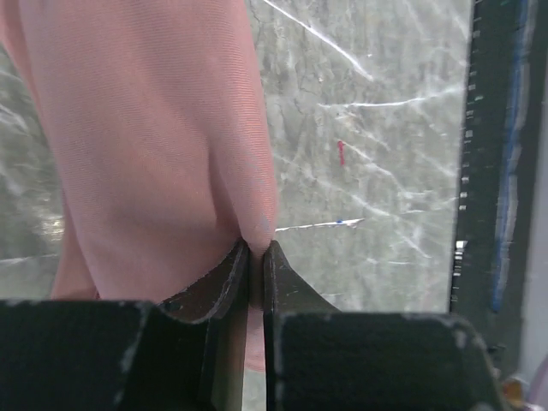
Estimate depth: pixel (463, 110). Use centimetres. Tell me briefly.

Pixel (463, 110) sits 27.7 centimetres from the camera.

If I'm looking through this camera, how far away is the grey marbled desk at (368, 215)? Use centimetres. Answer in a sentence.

From the viewpoint of this photo, the grey marbled desk at (368, 215) is 24.2 centimetres away.

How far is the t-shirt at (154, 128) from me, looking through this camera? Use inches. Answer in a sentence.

Measured from the camera, the t-shirt at (154, 128) is 5.1 inches away.

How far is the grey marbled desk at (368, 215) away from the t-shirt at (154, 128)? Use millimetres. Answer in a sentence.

The actual distance between the grey marbled desk at (368, 215) and the t-shirt at (154, 128) is close to 165 millimetres.

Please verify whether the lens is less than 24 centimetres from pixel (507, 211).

No.

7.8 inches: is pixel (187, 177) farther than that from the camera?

No.

